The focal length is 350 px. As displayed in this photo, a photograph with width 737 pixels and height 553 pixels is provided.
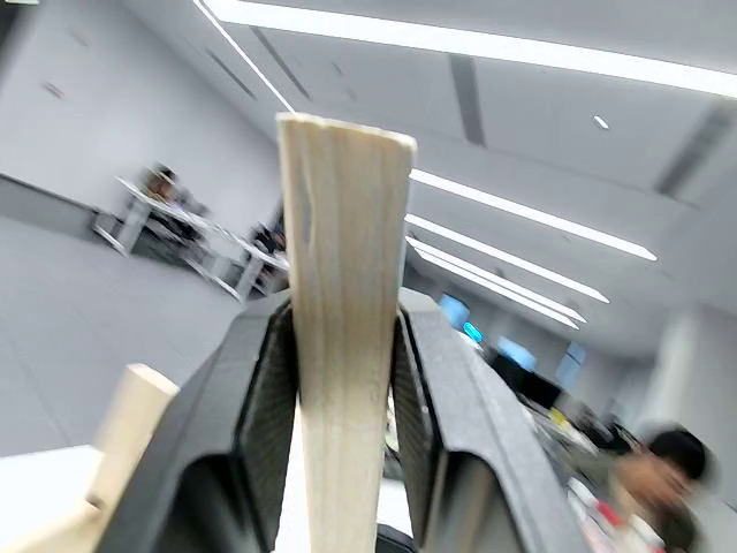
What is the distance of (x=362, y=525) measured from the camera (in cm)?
10.6

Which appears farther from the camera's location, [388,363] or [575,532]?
[388,363]

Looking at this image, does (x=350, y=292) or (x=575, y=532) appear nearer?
(x=575, y=532)

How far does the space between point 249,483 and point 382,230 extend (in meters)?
0.051

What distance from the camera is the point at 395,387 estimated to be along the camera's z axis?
8.6cm

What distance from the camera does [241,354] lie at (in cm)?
6.7

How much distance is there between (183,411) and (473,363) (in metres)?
0.050

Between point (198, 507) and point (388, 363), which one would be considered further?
point (388, 363)

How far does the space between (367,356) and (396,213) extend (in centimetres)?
3.3

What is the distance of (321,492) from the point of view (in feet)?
0.330

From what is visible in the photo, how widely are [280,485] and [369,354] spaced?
33mm

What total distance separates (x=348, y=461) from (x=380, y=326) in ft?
0.142

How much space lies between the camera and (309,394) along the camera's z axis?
86 mm

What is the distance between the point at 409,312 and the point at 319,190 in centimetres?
3.2

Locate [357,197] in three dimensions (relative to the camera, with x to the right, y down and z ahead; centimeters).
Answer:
(-0.1, -1.8, 6.9)

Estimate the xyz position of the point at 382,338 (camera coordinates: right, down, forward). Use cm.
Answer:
(0.4, 1.1, 7.9)

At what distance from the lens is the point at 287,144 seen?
2.58 inches

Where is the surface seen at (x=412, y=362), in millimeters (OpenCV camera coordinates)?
(9, 13, 65)

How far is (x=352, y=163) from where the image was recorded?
6.7 cm

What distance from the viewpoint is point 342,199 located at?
6.9 centimetres

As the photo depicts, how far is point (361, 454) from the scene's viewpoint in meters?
0.095
